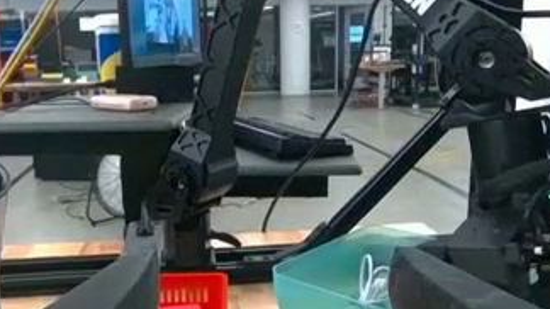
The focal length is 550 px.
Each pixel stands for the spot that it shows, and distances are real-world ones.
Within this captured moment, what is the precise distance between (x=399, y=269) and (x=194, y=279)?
43.3 cm

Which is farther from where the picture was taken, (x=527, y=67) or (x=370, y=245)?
(x=370, y=245)

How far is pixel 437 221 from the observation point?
117.48 inches

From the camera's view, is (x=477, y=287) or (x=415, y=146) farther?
(x=415, y=146)

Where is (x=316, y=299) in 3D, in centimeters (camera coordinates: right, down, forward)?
(3.4, 12.4, 46.8)

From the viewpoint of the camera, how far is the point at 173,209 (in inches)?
23.36

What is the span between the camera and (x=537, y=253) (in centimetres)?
44.4

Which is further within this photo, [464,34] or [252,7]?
[252,7]

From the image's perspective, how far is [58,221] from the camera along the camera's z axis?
307.8 cm

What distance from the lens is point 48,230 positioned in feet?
9.546

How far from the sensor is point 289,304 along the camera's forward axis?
49.0 cm

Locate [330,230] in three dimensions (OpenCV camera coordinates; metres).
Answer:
(0.061, 0.086, 0.633)

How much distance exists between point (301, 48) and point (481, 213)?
13.220 feet

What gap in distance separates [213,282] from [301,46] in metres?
3.997

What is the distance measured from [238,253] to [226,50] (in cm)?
25.8

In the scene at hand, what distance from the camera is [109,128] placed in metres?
0.958

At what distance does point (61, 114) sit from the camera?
105.2 cm

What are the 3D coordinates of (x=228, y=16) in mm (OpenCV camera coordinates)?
(-48, -138, 554)

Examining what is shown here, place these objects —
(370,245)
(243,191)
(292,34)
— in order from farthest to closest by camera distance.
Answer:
(292,34), (243,191), (370,245)

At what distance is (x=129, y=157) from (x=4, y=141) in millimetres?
240

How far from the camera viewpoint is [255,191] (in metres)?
0.932

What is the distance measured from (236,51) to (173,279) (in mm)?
234

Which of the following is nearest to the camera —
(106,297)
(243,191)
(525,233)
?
(106,297)
